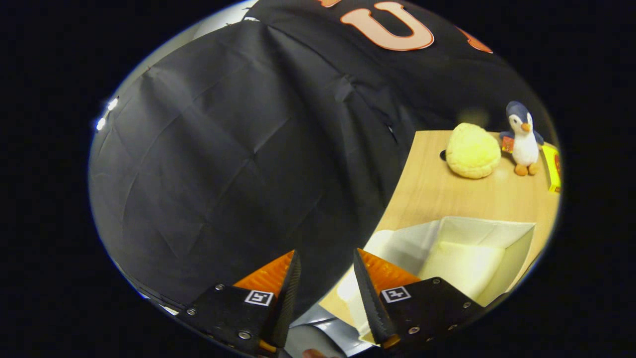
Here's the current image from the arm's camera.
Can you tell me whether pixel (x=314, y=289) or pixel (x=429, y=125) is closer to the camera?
pixel (x=429, y=125)
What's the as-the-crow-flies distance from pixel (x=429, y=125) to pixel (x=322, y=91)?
61.7 centimetres
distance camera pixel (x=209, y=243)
54.5 centimetres
